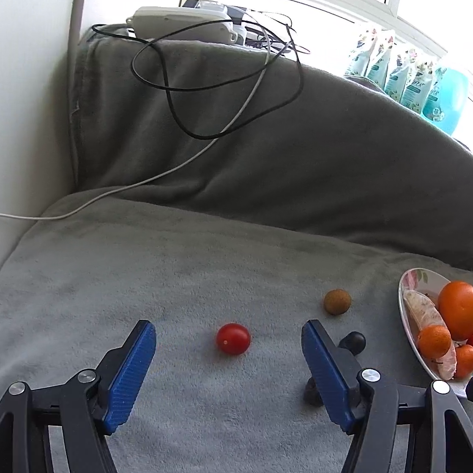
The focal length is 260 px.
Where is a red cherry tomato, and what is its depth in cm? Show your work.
Position in the image: (233, 338)
Endpoints: (216, 333), (249, 344)
Size in the image = √((249 − 216)² + (344 − 333)²) = 35 px
Real size ≈ 2.5 cm
Depth = focal length × real size ÷ size in the image = 260 × 2.5 ÷ 35 = 18.6 cm
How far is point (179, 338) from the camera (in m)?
0.19
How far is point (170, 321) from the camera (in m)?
0.20
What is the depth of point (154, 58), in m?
0.21
